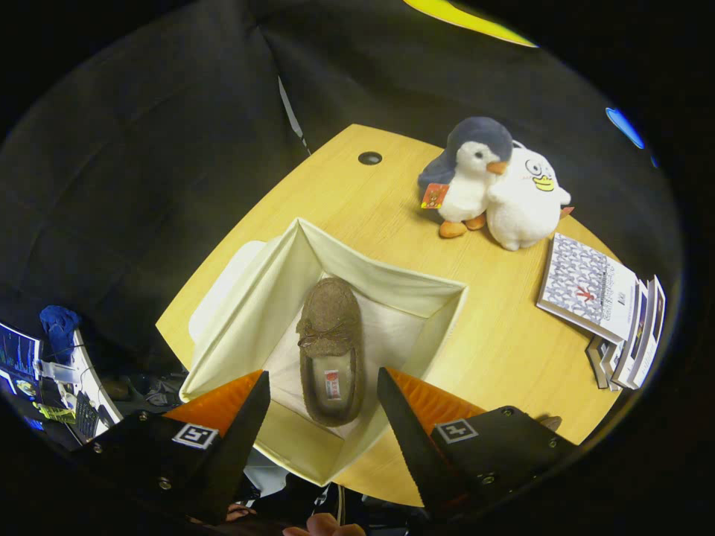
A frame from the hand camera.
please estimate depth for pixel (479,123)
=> 9.4 in
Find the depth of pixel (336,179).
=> 19.9 in
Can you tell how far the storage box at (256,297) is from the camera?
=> 9.1 in
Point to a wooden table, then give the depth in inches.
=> (495,351), 12.4 in
